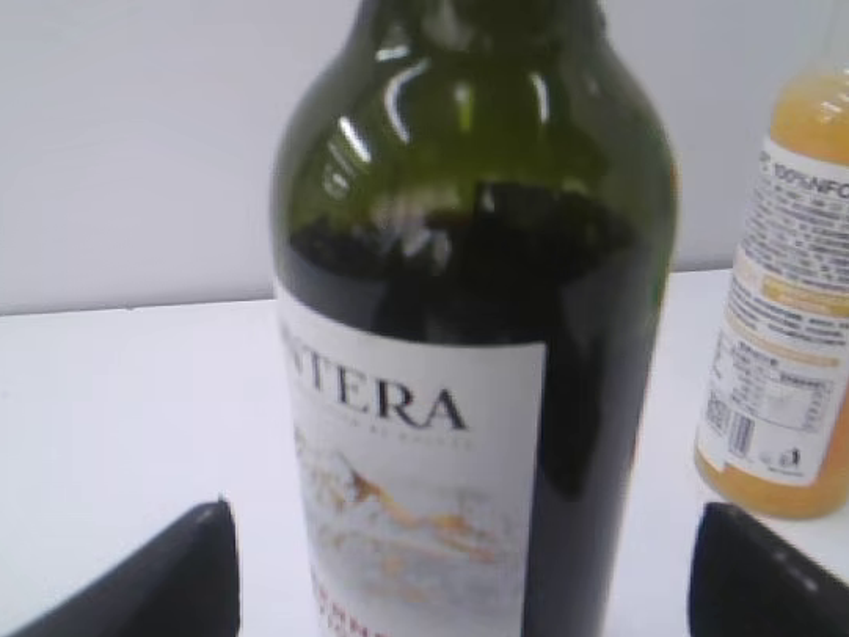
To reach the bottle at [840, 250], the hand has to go right.
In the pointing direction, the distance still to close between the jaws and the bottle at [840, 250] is 11.4 cm.
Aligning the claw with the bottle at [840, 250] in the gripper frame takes 10.7 cm to the right and 2.3 cm up.
